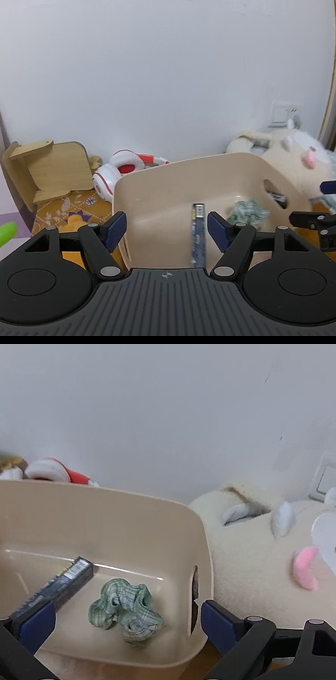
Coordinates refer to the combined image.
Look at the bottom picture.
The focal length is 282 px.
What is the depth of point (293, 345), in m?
0.29
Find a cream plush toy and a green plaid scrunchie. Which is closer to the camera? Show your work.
Cream plush toy: at (303, 562), depth ≈ 20.7 cm
Green plaid scrunchie: at (125, 611), depth ≈ 27.6 cm
Comparison: 20.7 < 27.6
Closer to the camera: cream plush toy
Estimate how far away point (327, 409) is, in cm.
33.6
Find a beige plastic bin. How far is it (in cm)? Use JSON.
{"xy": [73, 501], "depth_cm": 33.5}
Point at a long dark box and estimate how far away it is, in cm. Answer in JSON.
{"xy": [61, 588], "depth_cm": 32.4}
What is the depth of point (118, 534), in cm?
34.8
